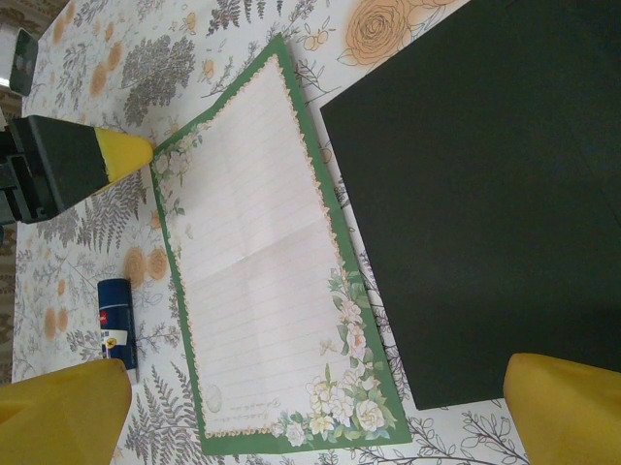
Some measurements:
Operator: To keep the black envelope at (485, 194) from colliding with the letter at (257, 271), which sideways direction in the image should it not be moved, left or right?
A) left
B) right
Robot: A
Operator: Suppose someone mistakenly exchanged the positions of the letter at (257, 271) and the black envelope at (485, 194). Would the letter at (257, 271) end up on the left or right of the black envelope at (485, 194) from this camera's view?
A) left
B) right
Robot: B
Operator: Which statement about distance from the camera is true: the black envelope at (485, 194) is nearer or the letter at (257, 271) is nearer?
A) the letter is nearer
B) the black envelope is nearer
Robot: B
